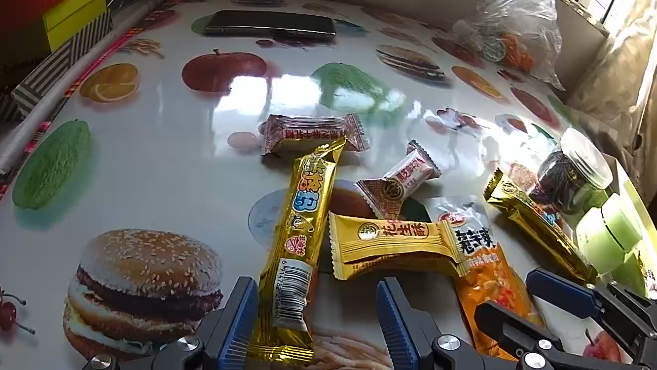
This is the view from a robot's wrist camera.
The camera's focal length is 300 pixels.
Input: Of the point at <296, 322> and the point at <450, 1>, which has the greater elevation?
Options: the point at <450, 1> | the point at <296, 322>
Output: the point at <450, 1>
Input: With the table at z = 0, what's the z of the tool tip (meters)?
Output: 0.022 m
